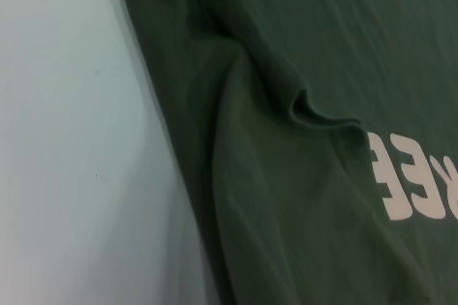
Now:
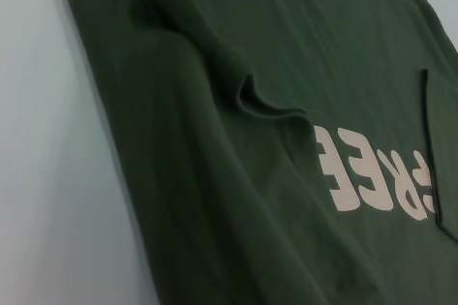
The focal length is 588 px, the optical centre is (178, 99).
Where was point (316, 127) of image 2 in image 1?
[369, 134]
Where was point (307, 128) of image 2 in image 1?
[361, 137]
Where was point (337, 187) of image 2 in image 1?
[389, 195]
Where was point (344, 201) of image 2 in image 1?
[396, 210]
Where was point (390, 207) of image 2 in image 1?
[442, 215]
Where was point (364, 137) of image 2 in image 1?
[417, 142]
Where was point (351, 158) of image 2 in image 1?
[403, 165]
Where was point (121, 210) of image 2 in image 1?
[179, 220]
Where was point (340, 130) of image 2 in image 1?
[392, 136]
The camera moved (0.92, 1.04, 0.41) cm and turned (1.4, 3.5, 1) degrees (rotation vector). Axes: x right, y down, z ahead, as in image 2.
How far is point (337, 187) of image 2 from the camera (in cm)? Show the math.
Match in image 1: (389, 195)
Lens distortion: small
With the camera's turn undone = (389, 195) rotated by (-1.4, -3.5, -1) degrees = (352, 204)
Parallax in y = 204 - 187 = 17 px
Pixels from centre = 204 - 99 = 105 px
Depth = (focal length · move down - pixels from centre · move ahead) / parallax = (588 · 1.04 - 105 · 0.41) / 17 = (611.52 - 43.05) / 17 = 568.47 / 17 = 33.4 cm
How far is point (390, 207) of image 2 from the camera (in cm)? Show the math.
Match in image 1: (442, 215)
Lens distortion: small
With the camera's turn undone = (442, 215) rotated by (-1.4, -3.5, -1) degrees = (403, 223)
Parallax in y = 223 - 207 = 16 px
Pixels from centre = 223 - 99 = 124 px
Depth = (focal length · move down - pixels from centre · move ahead) / parallax = (588 · 1.04 - 124 · 0.41) / 16 = (611.52 - 50.84) / 16 = 560.68 / 16 = 35.0 cm
